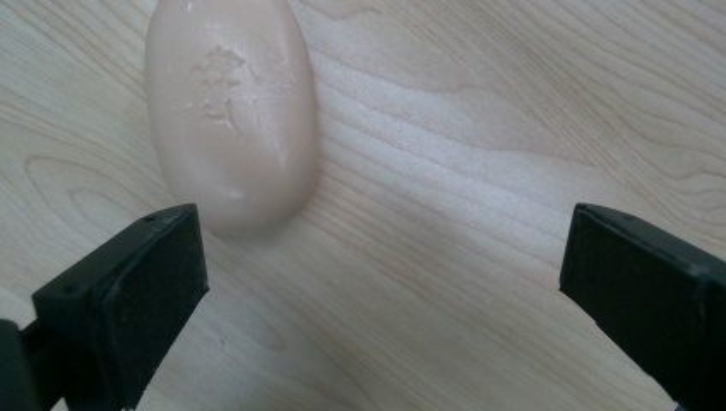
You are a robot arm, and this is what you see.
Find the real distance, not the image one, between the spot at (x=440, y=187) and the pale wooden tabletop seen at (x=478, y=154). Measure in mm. roughly 20 mm
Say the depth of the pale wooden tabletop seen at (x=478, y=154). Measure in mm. About 148 mm.
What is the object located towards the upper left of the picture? It appears to be an oval bar of soap.
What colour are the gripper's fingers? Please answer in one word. Black
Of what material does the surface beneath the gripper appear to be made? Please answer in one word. Wood
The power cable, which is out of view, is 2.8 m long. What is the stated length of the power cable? 2.8 m
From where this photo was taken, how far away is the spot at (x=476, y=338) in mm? That's 148 mm.
